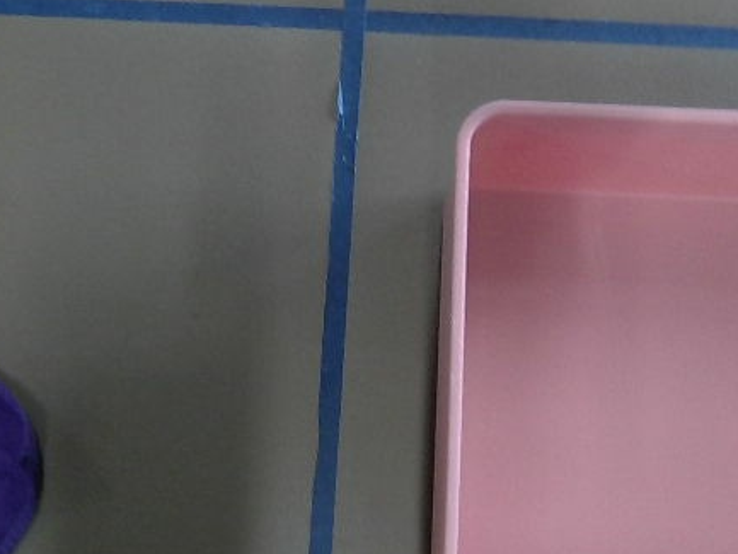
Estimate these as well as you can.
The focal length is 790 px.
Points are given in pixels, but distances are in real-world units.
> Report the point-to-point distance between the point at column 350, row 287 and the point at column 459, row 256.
It's about 109 millimetres.
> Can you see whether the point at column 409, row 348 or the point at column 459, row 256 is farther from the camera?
I think the point at column 409, row 348.
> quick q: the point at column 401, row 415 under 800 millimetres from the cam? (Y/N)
Y.
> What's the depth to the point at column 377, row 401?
It's roughly 356 millimetres from the lens.
